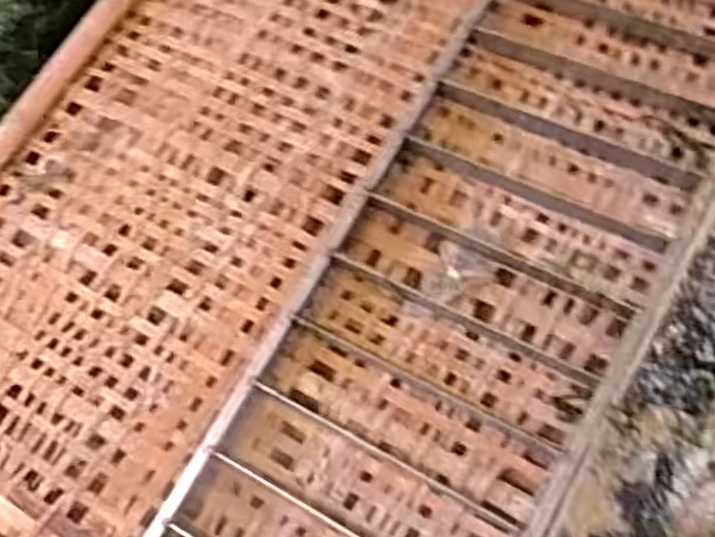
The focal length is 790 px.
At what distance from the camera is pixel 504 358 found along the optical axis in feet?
2.143

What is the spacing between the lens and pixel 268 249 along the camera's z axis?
0.691 m

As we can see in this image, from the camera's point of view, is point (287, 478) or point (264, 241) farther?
point (264, 241)

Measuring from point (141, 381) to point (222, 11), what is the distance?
39.8 cm

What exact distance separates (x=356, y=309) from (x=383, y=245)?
6.7cm

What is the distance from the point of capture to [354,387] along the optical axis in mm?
638

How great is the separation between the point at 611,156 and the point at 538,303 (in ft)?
0.521

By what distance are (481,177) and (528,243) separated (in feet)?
0.240

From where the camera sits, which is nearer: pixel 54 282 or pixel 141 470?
pixel 141 470

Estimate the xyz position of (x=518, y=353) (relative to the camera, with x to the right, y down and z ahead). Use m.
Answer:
(0.125, 0.070, 0.656)

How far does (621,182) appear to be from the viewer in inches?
28.43

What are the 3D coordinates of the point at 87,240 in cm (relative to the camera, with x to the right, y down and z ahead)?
(-24.9, -2.6, 69.7)

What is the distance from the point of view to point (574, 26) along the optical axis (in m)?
0.794

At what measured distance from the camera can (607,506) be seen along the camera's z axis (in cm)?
56.2

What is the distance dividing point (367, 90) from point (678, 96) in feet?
0.856

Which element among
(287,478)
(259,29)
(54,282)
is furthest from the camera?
(259,29)

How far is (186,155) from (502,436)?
37.5 centimetres

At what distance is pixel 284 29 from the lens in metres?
0.803

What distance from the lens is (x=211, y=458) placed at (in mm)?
601

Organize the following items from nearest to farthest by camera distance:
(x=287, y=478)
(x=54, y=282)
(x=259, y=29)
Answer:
1. (x=287, y=478)
2. (x=54, y=282)
3. (x=259, y=29)

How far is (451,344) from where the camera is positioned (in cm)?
65.7

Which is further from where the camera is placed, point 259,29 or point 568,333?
point 259,29

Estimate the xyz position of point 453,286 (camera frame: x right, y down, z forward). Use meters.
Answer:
(0.075, 0.017, 0.672)
